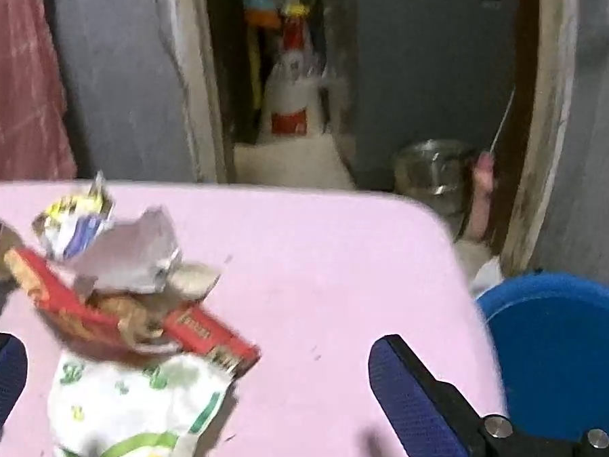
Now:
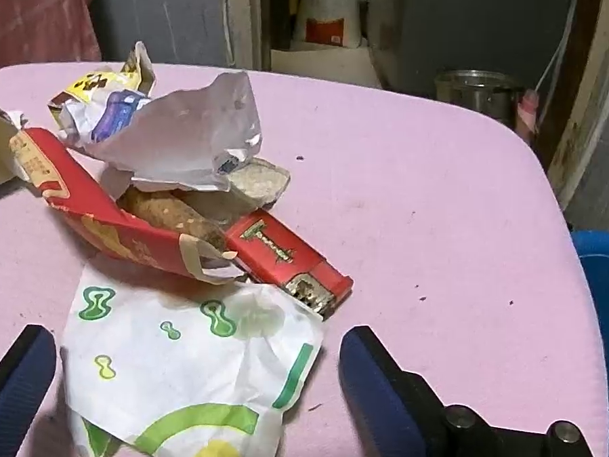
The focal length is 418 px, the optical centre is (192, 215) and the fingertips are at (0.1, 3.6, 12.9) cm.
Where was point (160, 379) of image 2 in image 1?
[115, 419]
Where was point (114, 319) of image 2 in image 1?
[83, 382]
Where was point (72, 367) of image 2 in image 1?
[54, 415]
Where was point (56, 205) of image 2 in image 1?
[40, 305]
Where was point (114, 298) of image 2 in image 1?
[84, 369]
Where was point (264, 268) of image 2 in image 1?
[191, 343]
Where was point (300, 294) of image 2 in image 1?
[217, 359]
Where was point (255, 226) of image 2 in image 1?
[184, 314]
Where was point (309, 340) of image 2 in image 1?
[218, 389]
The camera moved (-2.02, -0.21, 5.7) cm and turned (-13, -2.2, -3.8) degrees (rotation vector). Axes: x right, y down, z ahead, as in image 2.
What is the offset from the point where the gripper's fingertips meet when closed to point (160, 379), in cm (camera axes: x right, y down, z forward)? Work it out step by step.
Match in image 1: (115, 419)
Lens distortion: too large to triangulate
Estimated depth ≈ 10.7 cm
Right of the camera ≈ -0.9 cm
Down from the camera ≈ 4.5 cm
Offset = (right, down, depth) − fingertips = (-0.9, 4.5, 10.7) − (0.1, 3.6, 12.9) = (-1.0, 0.9, -2.2) cm
If I closed now, would that point be between the fingertips? yes
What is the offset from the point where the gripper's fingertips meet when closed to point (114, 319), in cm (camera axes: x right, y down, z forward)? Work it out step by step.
Match in image 1: (83, 382)
Lens distortion: too large to triangulate
Estimated depth ≈ 12.6 cm
Right of the camera = (x − centre x) × depth ÷ focal length = (114 − 192) × 12.6 ÷ 418 = -2.4 cm
Down from the camera = (y − centre y) × depth ÷ focal length = (319 − 215) × 12.6 ÷ 418 = 3.1 cm
Offset = (right, down, depth) − fingertips = (-2.4, 3.1, 12.6) − (0.1, 3.6, 12.9) = (-2.5, -0.5, -0.3) cm
If I closed now, would that point be between the fingertips? maybe
